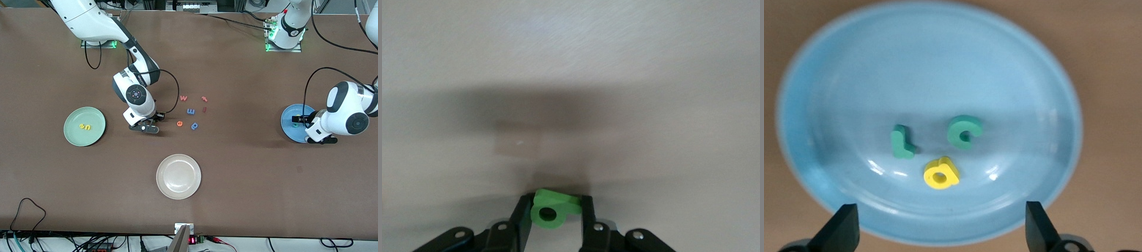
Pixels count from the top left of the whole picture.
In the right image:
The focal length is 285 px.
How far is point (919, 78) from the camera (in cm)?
19.1
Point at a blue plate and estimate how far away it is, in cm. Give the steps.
Location: (821, 77)
Endpoints: (777, 123), (1081, 123)
Apparent size = 1081 - 777 = 304 px
Actual size ~ 19.8 cm
Distance = focal length * actual size / apparent size = 285 * 19.8 / 304 = 18.6 cm
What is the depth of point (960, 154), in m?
0.22
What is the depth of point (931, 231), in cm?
24.6
